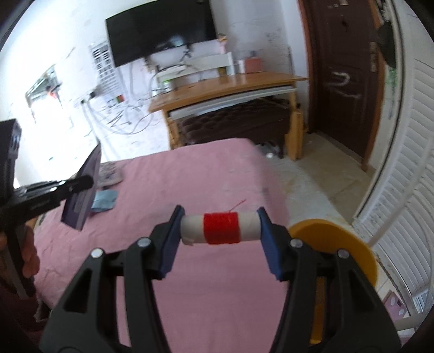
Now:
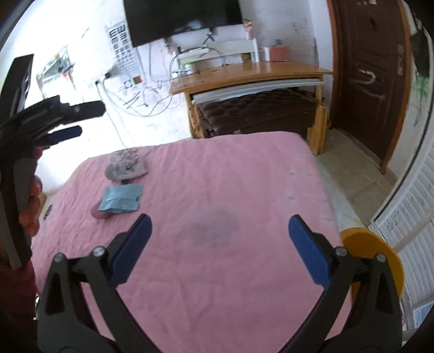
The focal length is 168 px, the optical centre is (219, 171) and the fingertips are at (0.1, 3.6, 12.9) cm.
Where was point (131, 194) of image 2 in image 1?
[109, 197]
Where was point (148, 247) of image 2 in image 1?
[118, 233]
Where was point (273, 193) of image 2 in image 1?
[213, 188]
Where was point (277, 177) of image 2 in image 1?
[219, 176]
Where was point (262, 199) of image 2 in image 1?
[204, 193]
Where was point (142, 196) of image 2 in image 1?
[117, 198]
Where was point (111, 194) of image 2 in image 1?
[95, 197]
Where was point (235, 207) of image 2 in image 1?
[182, 200]
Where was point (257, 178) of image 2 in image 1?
[203, 178]
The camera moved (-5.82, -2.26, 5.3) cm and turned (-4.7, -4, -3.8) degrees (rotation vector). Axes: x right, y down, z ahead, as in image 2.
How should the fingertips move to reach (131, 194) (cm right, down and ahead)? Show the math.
In image 1: (109, 197)
Lens distortion: large, but it mostly cancels out here
Without the rotation = (109, 197) rotated by (4.7, 4, 3.8) degrees = (125, 176)
Shift in y = 176 − 194 = -18 px
Pixels from centre = 176 − 171 = 5 px
Depth = (focal length × move down − pixels from centre × move ahead) ÷ shift = (168 × (-2.26) − 5 × 5.3) ÷ (-18) = (-379.68 − 26.5) ÷ (-18) = -406.18 ÷ (-18) = 22.6 cm
Right of the camera ≈ -13.4 cm
Down from the camera ≈ 3.5 cm
From the fingertips = (right, down, depth) − fingertips = (-13.4, 3.5, 22.6) − (0.1, 3.6, 12.9) = (-13.5, -0.1, 9.7) cm
Between the fingers? no
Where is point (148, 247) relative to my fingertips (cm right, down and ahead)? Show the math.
In image 1: (118, 233)
Lens distortion: large, but it mostly cancels out here
Without the rotation = (118, 233) rotated by (4.7, 4, 3.8) degrees = (132, 210)
Shift in y = 210 − 247 = -37 px
Pixels from centre = 210 − 171 = 39 px
Depth = (focal length × move down − pixels from centre × move ahead) ÷ shift = (168 × (-2.26) − 39 × 5.3) ÷ (-37) = (-379.68 − 206.7) ÷ (-37) = -586.38 ÷ (-37) = 15.8 cm
Right of the camera ≈ -7.8 cm
Down from the camera ≈ 8.3 cm
From the fingertips = (right, down, depth) − fingertips = (-7.8, 8.3, 15.8) − (0.1, 3.6, 12.9) = (-7.9, 4.7, 2.9) cm
Between the fingers? no
